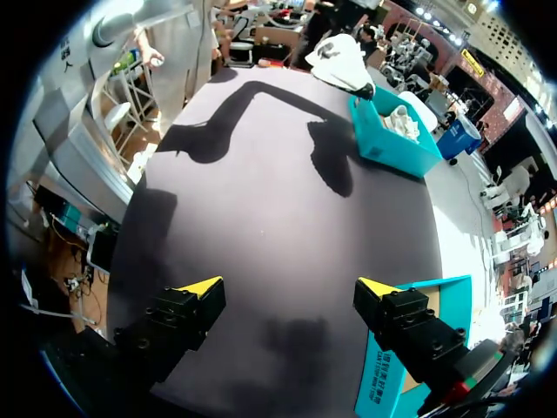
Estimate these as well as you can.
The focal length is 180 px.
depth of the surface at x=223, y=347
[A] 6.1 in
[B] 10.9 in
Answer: [B]
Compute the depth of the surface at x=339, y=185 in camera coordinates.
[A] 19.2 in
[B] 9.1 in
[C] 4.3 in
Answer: [A]
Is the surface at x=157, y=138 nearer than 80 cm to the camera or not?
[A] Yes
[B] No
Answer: [B]
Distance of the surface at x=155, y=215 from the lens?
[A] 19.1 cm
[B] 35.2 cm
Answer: [B]
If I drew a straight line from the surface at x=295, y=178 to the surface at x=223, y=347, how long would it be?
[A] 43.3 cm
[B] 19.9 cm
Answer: [A]
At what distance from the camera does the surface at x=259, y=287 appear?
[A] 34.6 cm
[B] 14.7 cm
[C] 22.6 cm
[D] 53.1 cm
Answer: [A]
